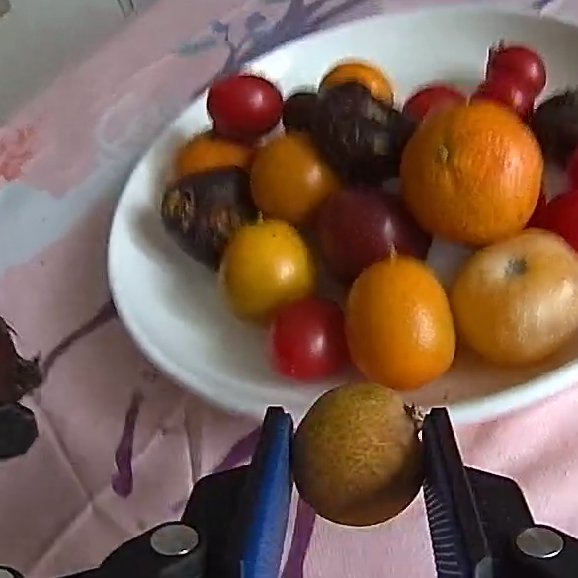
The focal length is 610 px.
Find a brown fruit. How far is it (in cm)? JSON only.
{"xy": [357, 440], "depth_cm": 11.4}
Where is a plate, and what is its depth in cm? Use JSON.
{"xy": [176, 315], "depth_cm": 22.9}
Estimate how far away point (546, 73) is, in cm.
27.7
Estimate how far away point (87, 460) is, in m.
0.215
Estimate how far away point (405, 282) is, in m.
0.181
